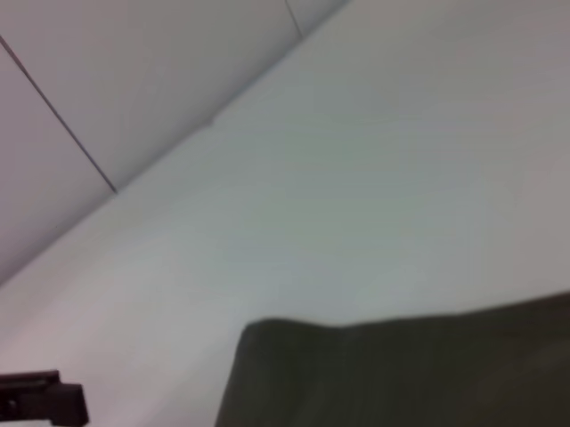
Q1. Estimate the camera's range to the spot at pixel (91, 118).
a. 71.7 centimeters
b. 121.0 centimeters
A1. a. 71.7 centimeters

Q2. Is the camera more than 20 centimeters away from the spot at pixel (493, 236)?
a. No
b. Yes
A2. b. Yes

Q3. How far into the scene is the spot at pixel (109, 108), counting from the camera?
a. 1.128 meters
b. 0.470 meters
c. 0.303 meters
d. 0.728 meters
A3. d. 0.728 meters

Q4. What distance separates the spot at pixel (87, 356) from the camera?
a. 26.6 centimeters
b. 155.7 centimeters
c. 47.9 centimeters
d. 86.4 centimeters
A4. c. 47.9 centimeters

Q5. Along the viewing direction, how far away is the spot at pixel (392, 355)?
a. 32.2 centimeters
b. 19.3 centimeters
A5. a. 32.2 centimeters

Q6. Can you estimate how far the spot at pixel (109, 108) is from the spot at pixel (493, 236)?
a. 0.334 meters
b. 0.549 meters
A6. b. 0.549 meters

